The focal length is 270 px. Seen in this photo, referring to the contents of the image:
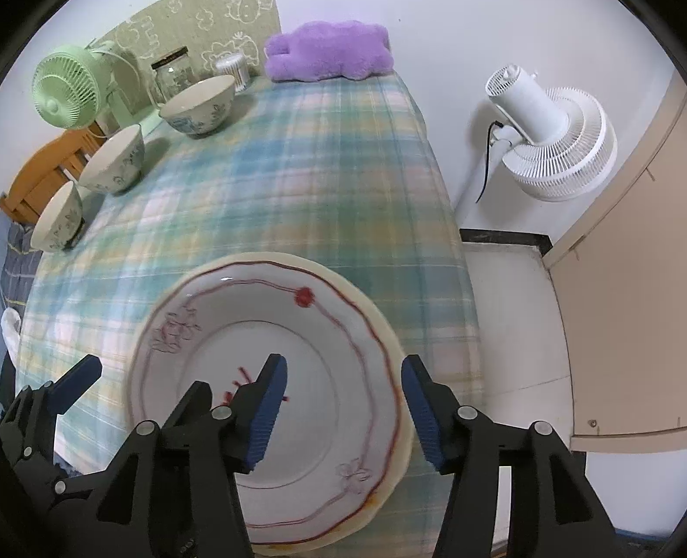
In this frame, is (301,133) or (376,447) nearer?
(376,447)

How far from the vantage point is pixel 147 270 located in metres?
0.232

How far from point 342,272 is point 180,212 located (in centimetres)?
20.5

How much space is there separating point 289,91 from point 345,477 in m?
0.513

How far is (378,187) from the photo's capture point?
0.850 ft

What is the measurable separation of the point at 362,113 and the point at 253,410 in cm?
37.6

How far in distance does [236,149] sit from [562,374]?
1.295 m

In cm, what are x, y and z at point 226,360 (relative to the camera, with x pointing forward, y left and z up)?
(16.5, 8.0, -5.4)

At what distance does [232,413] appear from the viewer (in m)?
0.072

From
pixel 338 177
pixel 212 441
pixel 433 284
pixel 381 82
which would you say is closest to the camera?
pixel 212 441

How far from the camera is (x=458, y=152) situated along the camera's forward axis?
64.2 centimetres

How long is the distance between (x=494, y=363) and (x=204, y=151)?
106.0 cm

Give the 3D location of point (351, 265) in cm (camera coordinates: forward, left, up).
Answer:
(22.1, -0.6, 1.1)

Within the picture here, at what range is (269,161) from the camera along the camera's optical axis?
0.940 ft

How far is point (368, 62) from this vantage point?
35.3 cm

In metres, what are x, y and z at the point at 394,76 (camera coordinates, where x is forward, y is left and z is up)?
(0.394, -0.095, 0.385)

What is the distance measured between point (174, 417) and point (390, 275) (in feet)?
0.596

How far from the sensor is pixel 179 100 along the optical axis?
30.0cm

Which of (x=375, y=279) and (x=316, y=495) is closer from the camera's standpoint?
(x=316, y=495)

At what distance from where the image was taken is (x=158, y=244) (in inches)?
9.66

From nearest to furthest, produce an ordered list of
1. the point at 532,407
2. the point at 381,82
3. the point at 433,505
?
the point at 433,505
the point at 381,82
the point at 532,407

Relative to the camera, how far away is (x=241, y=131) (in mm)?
325

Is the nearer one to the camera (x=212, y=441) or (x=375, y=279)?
(x=212, y=441)
